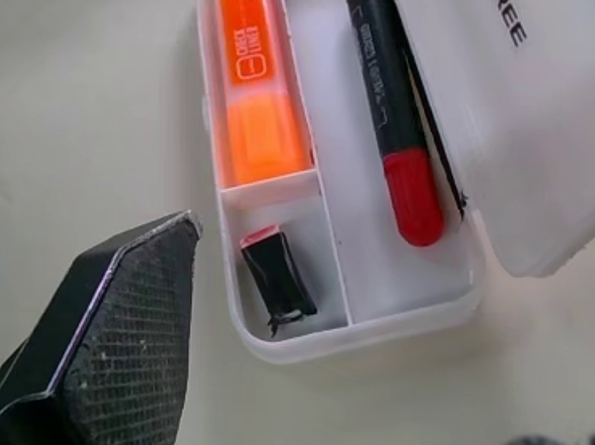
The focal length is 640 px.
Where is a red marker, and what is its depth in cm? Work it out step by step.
Position in the image: (373, 13)
Edge pixels: (371, 116), (415, 106)
Apparent size = √((415 − 371)² + (116 − 106)²) = 45 px
True size ≈ 1.7 cm
Distance = focal length × true size / apparent size = 640 × 1.7 / 45 = 24.2 cm
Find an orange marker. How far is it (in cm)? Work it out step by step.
Position in the image: (265, 139)
Edge pixels: (222, 80), (282, 66)
Apparent size = √((282 − 222)² + (80 − 66)²) = 62 px
True size ≈ 2.4 cm
Distance = focal length × true size / apparent size = 640 × 2.4 / 62 = 24.8 cm
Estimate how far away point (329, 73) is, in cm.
26.9
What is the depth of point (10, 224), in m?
0.239
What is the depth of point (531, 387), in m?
0.200
